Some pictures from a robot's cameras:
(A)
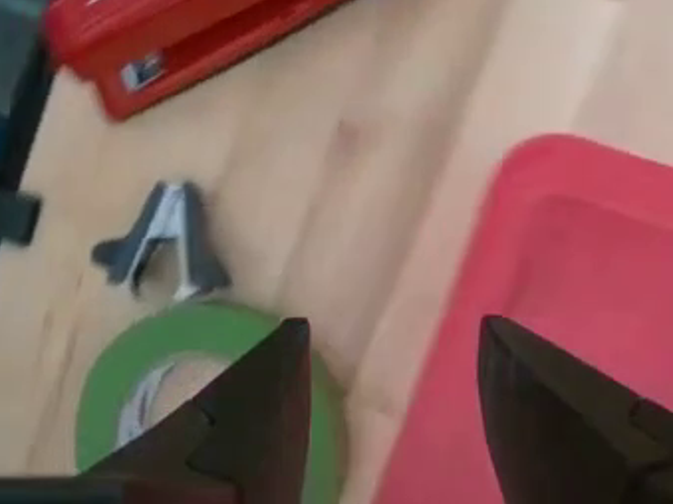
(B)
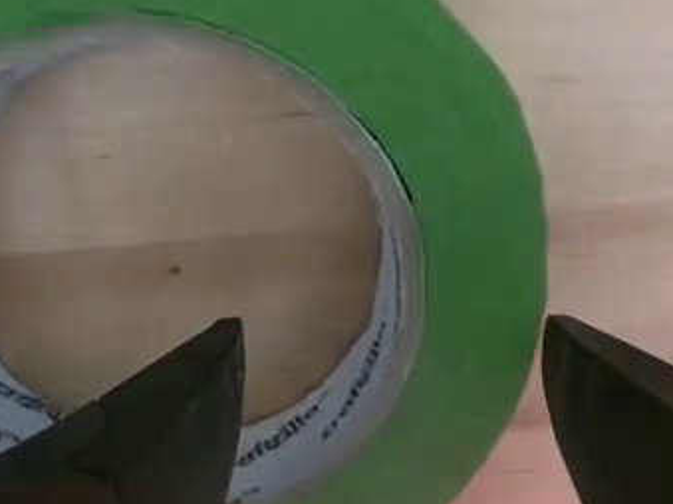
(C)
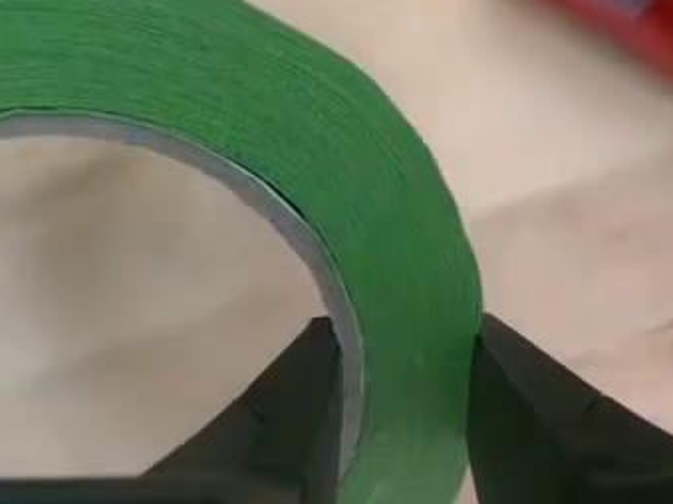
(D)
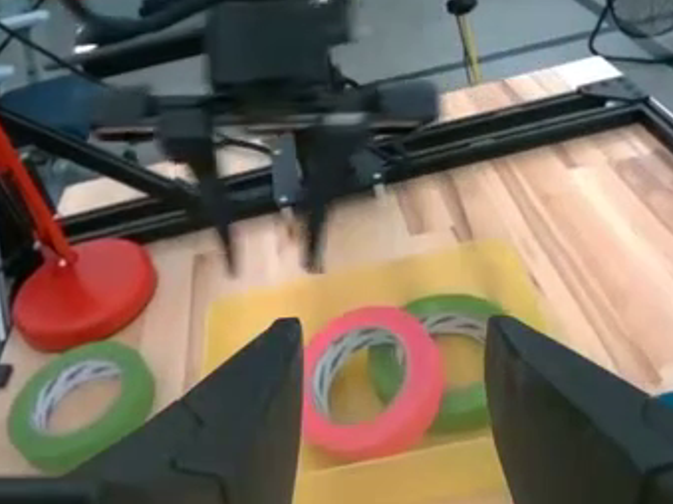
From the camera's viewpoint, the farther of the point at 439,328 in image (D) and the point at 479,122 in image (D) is the point at 479,122 in image (D).
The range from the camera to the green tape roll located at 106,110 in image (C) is 8.3 centimeters.
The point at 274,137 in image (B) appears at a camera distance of 11.0 centimeters.
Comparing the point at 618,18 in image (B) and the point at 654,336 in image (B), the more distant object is the point at 654,336 in image (B).
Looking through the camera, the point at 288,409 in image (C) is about 7.1 centimeters away.
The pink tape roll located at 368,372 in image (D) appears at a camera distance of 52.3 centimeters.
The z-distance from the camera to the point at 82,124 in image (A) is 31.4 centimeters.
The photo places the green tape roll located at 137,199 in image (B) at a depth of 11.2 centimeters.
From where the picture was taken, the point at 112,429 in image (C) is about 17.0 centimeters away.
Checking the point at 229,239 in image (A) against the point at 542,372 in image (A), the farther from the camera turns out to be the point at 229,239 in image (A).
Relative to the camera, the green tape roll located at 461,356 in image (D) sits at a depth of 52.4 centimeters.
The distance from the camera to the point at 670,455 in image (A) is 6.3 centimeters.
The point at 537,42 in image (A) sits 25.6 centimeters from the camera.
